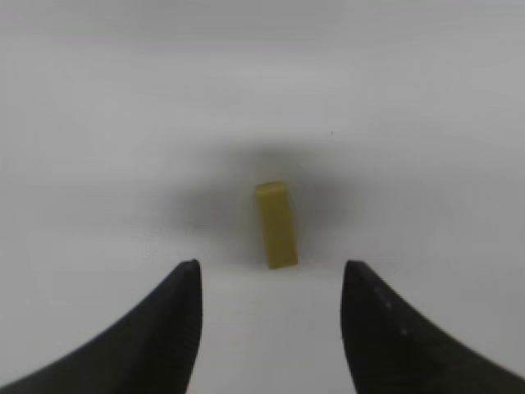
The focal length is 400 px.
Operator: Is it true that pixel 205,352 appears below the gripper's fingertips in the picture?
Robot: yes
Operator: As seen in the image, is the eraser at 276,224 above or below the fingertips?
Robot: above
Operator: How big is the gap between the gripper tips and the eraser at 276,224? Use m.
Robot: 0.047 m
